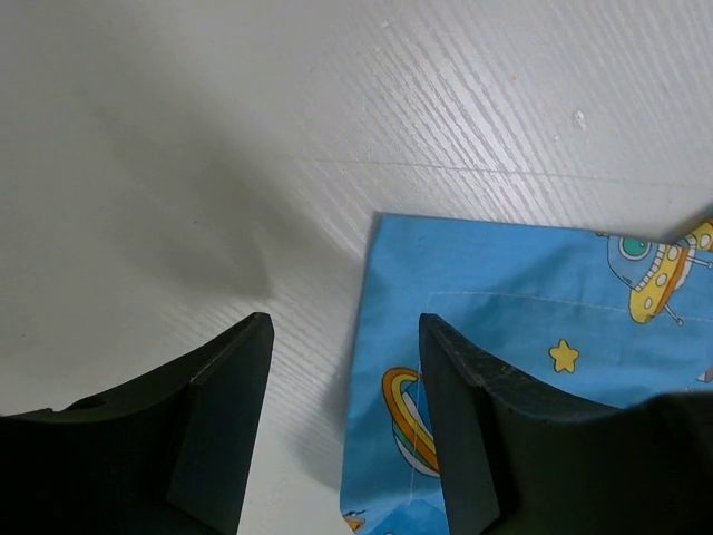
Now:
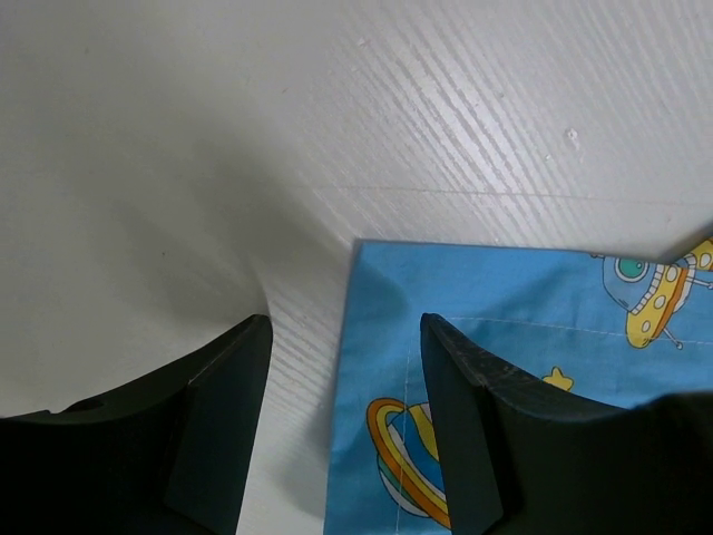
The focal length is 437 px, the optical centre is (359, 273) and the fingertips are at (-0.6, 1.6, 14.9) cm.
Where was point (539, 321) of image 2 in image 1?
[547, 296]
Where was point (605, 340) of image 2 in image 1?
[609, 315]
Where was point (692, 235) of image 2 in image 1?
[693, 216]
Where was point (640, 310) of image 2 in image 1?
[642, 287]
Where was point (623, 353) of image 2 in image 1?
[626, 328]
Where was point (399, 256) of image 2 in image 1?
[416, 230]
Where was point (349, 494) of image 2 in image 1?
[365, 458]
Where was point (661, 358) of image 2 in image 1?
[662, 333]
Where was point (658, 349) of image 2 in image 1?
[660, 324]
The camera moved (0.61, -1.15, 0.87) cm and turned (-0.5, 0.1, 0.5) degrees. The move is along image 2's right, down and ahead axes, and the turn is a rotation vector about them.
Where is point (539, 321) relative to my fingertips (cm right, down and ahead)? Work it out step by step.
In image 1: (547, 296)
Lens distortion: small
Without the rotation = (547, 296) rotated by (0.5, -0.1, -0.5) degrees = (546, 291)
Parallax in y = 291 − 321 = -30 px
Pixels from centre = 291 − 273 = 18 px
Depth = (focal length × move down − pixels from centre × move ahead) ÷ parallax = (437 × (-1.15) − 18 × 0.87) ÷ (-30) = (-502.55 − 15.66) ÷ (-30) = -518.21 ÷ (-30) = 17.3 cm
Right of the camera = (x − centre x) × depth ÷ focal length = (539 − 359) × 17.3 ÷ 437 = 7.1 cm
Down from the camera = (y − centre y) × depth ÷ focal length = (321 − 273) × 17.3 ÷ 437 = 1.9 cm
From the fingertips = (right, down, depth) − fingertips = (7.1, 1.9, 17.3) − (-0.6, 1.6, 14.9) = (7.7, 0.3, 2.4) cm
If I closed now, would that point be between the fingertips? no
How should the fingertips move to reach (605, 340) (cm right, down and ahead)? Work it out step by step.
In image 1: (609, 315)
Lens distortion: small
Without the rotation = (609, 315) rotated by (0.5, -0.1, -0.5) degrees = (608, 309)
Parallax in y = 309 − 340 = -31 px
Pixels from centre = 309 − 273 = 36 px
Depth = (focal length × move down − pixels from centre × move ahead) ÷ parallax = (437 × (-1.15) − 36 × 0.87) ÷ (-31) = (-502.55 − 31.32) ÷ (-31) = -533.87 ÷ (-31) = 17.2 cm
Right of the camera = (x − centre x) × depth ÷ focal length = (605 − 359) × 17.2 ÷ 437 = 9.7 cm
Down from the camera = (y − centre y) × depth ÷ focal length = (340 − 273) × 17.2 ÷ 437 = 2.6 cm
From the fingertips = (right, down, depth) − fingertips = (9.7, 2.6, 17.2) − (-0.6, 1.6, 14.9) = (10.3, 1.0, 2.3) cm
If I closed now, would that point be between the fingertips? no
